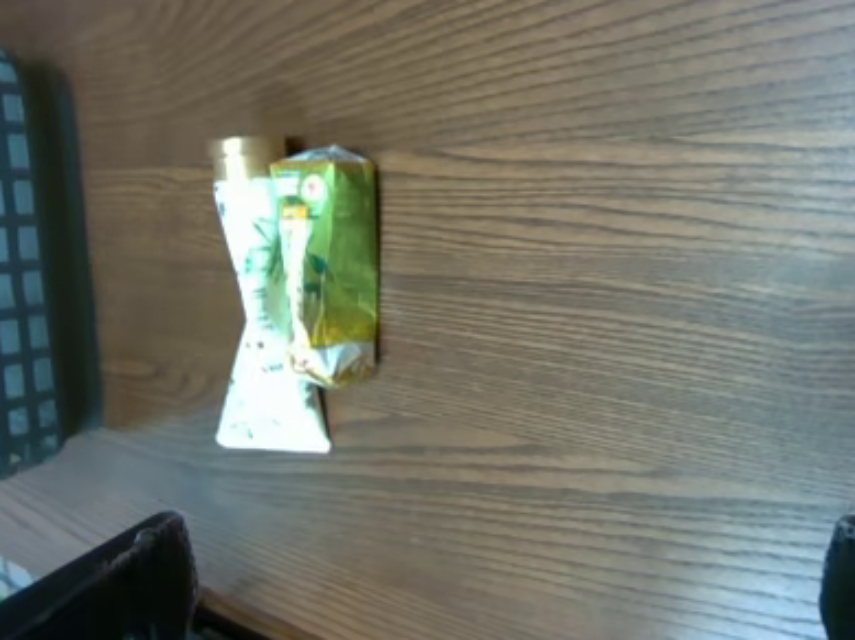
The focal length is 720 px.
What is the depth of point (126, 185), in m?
0.578
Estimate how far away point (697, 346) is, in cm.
34.1
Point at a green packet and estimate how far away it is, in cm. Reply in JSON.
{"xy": [324, 300], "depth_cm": 41.5}
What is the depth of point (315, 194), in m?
0.404
